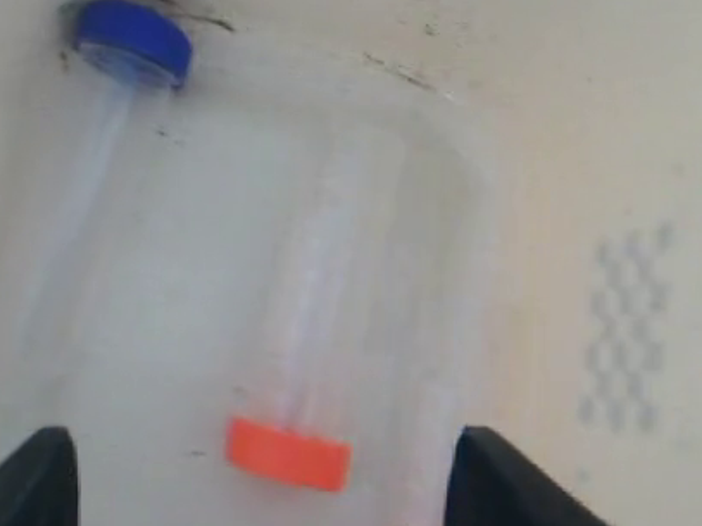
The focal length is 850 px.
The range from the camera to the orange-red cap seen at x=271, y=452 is 25 cm.
